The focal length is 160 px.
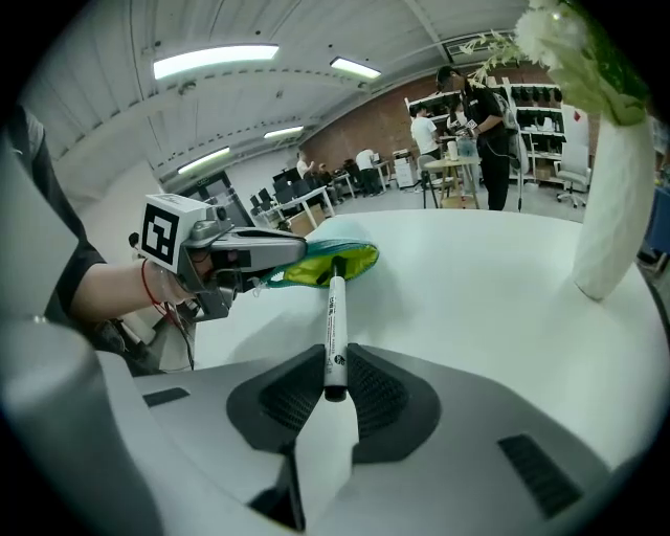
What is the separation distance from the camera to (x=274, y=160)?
4914 mm

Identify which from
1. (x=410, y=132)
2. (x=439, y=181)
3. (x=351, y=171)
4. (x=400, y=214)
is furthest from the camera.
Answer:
(x=351, y=171)

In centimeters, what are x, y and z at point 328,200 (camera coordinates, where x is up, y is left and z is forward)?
(129.3, 15.3, 288.7)

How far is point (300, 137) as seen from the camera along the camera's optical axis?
16.005ft

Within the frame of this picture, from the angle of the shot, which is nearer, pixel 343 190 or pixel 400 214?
pixel 400 214

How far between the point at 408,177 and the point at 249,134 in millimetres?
4151

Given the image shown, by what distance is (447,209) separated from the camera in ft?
1.078

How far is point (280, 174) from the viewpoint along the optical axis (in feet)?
16.872

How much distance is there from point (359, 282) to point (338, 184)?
5.222 metres

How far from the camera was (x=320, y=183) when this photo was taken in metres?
3.010

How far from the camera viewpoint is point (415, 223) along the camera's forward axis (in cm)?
33.5

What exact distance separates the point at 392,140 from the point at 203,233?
4917 mm

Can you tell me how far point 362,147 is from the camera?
3.972 metres

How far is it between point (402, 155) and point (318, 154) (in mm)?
3163

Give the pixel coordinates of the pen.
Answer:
[335, 319]

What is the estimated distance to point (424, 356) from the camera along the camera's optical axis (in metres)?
0.124

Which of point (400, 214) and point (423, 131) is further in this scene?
point (423, 131)

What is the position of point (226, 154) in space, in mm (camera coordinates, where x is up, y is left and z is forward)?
(3190, 3067, 3347)
